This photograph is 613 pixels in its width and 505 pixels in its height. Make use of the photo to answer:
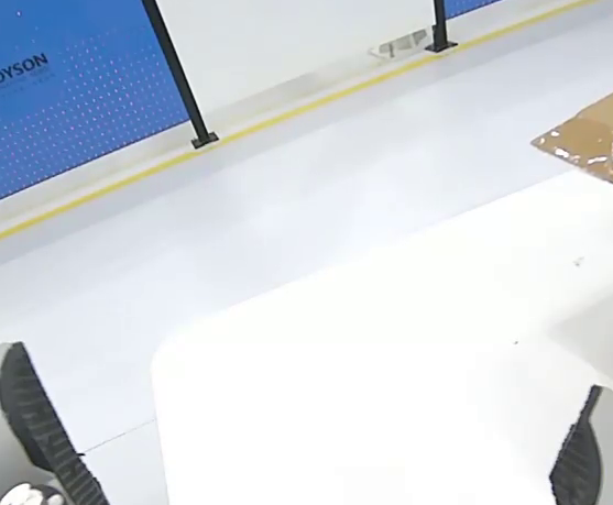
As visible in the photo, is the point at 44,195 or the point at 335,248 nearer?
the point at 335,248

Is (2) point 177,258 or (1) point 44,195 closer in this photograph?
(2) point 177,258

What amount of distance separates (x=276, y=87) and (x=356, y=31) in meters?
0.49

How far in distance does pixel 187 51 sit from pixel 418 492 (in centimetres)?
271.9

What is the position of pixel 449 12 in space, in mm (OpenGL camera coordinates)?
(769, 1272, -3088)

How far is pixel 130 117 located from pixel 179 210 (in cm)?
72.0

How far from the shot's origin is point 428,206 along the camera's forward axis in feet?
6.23

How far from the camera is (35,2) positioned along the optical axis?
244.9cm

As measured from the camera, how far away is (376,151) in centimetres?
232.2

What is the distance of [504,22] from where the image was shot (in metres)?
3.26

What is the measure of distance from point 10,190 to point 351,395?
2774 mm

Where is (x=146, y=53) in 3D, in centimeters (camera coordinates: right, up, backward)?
(-74.5, 91.7, -266.9)

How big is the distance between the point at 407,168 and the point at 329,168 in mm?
335

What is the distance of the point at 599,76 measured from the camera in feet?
7.97

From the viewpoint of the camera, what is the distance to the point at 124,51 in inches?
103.70

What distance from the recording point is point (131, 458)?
1.30 m

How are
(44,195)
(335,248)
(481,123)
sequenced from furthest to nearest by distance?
(44,195), (481,123), (335,248)

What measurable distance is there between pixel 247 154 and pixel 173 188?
1.268 ft

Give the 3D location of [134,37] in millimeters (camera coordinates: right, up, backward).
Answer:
(-787, 971, -2630)

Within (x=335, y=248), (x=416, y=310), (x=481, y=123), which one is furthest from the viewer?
(x=481, y=123)

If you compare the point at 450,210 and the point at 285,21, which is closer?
the point at 450,210

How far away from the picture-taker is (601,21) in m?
2.94

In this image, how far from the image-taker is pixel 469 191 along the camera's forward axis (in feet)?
6.30
